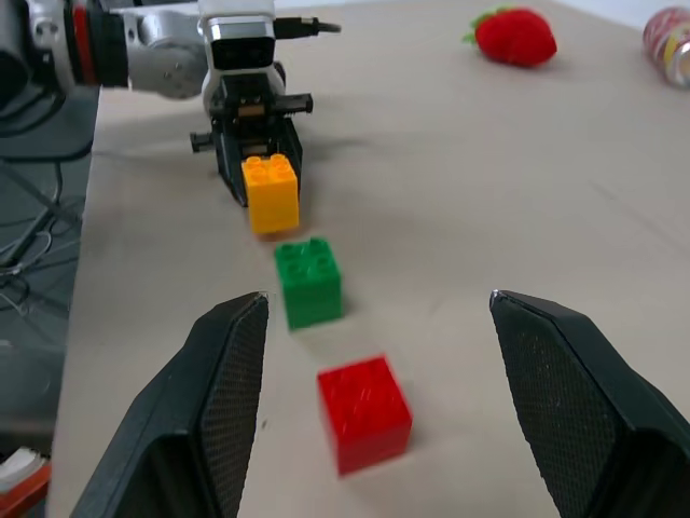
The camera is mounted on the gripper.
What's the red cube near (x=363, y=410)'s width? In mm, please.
Something like 32 millimeters.
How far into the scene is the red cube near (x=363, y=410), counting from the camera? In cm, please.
16.9 centimeters.
